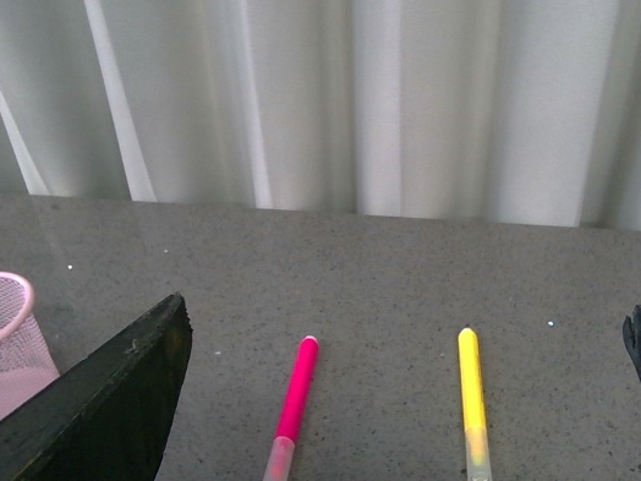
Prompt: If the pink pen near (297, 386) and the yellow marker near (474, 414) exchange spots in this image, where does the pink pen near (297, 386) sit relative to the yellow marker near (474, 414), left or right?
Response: right

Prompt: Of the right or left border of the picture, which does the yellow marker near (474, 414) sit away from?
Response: left

